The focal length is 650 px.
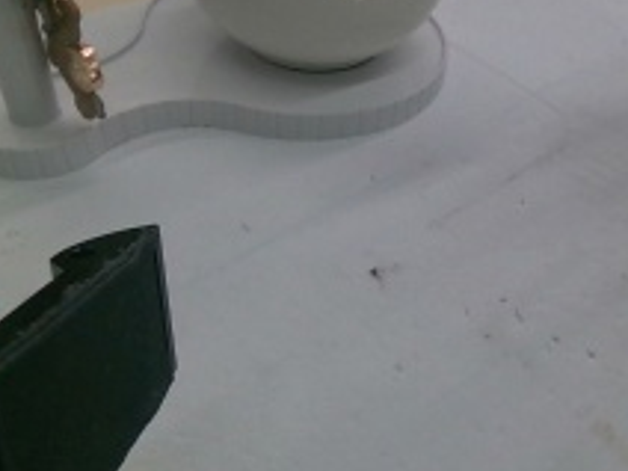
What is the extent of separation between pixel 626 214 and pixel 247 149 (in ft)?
0.596

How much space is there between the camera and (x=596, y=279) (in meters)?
0.260

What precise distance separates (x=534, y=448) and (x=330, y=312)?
0.087 metres

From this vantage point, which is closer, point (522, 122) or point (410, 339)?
point (410, 339)

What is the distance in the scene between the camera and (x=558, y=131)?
33.2 cm

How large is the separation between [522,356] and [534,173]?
11.2cm

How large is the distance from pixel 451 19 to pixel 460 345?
0.259 metres

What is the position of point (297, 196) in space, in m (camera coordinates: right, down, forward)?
(-0.006, -0.017, 0.286)

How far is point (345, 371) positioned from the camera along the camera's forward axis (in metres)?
0.225

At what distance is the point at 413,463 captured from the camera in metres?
0.203

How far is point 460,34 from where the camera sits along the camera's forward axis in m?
0.401

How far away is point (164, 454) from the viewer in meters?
0.204

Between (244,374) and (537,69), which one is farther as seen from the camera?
(537,69)

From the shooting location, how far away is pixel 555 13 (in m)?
0.434

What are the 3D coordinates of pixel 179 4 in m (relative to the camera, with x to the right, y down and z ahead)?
(-0.073, -0.129, 0.368)

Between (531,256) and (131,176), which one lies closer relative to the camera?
(531,256)

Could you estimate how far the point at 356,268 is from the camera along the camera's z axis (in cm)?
25.9

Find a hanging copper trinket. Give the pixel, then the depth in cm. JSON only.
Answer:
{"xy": [72, 31], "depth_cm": 25.5}
